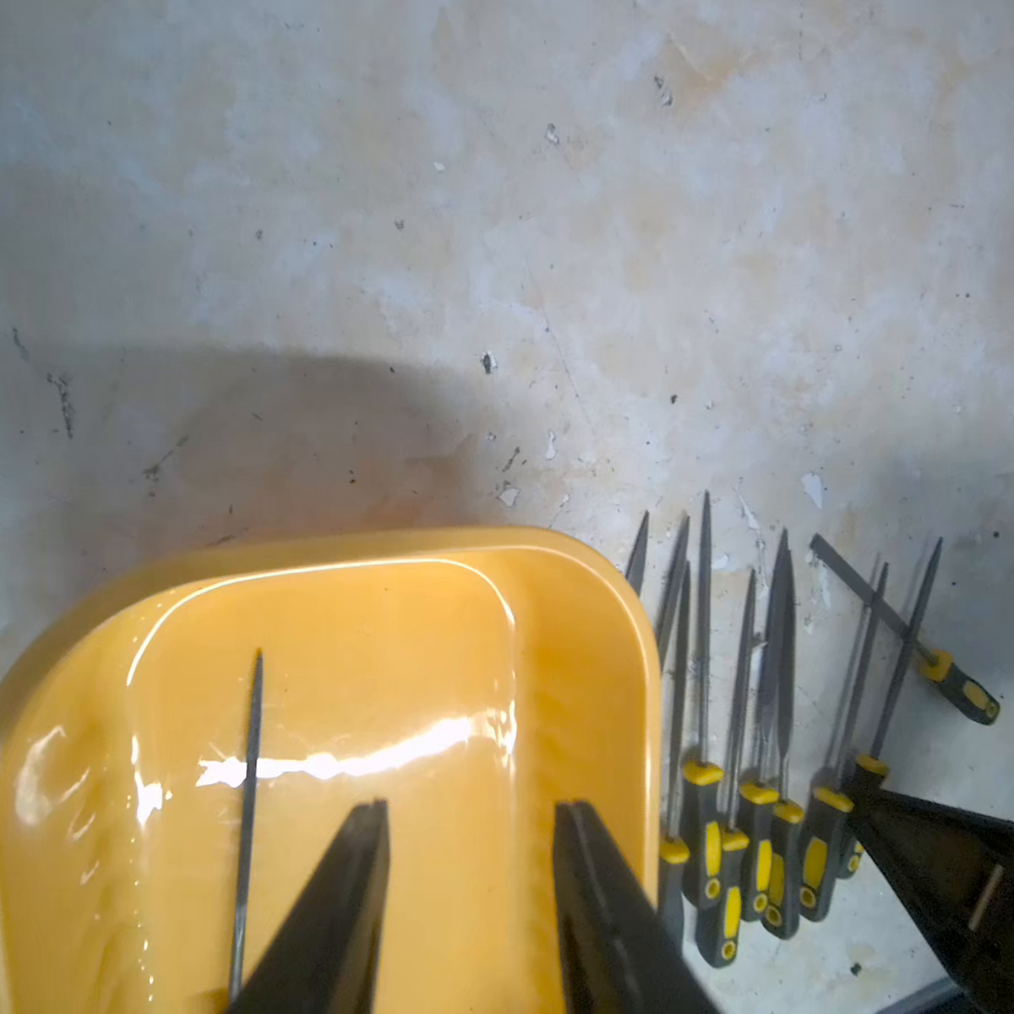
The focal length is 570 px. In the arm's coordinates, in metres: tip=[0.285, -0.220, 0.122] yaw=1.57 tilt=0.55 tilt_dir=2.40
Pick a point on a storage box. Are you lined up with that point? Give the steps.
Storage box: at (397, 613)
Where the gripper would land: (362, 639)
Error right in the picture: about 0.012 m
Error up in the picture: about 0.008 m
Picture right, in the arm's axes = (cos(yaw), sin(yaw)) = (cos(1.57), sin(1.57)) = (0.001, 1.000)
Picture up, in the arm's axes = (-sin(yaw), cos(yaw)) = (-1.000, 0.001)
Move = error right * picture right + error up * picture up = 0.012 * (0.001, 1.000) + 0.008 * (-1.000, 0.001) = (-0.008, 0.012) m
New position = tip + move = (0.285, -0.220) + (-0.008, 0.012) = (0.277, -0.208) m
Length of the move = sqrt((-0.008)^2 + 0.012^2) = 0.014 m
Lined up (within 0.02 m)? 0.014 < 0.02, so yes
